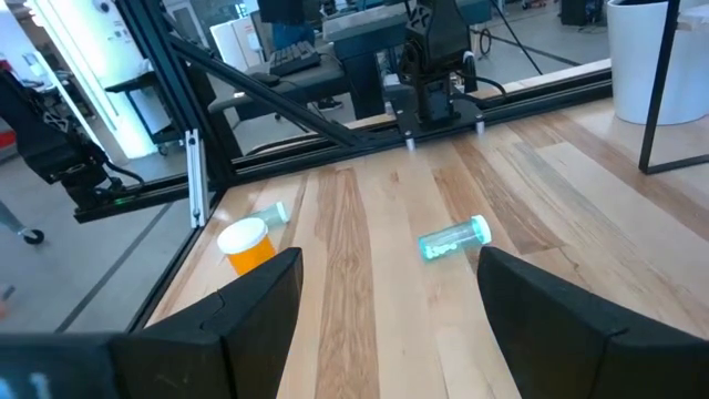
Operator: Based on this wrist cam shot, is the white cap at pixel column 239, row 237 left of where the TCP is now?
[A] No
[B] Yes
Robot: [B] Yes
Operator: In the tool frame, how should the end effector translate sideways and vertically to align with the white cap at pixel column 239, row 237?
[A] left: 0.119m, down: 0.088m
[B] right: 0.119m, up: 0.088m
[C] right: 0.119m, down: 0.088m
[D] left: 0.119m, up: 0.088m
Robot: [A] left: 0.119m, down: 0.088m
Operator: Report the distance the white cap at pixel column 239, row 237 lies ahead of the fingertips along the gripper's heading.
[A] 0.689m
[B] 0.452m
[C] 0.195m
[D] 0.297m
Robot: [C] 0.195m
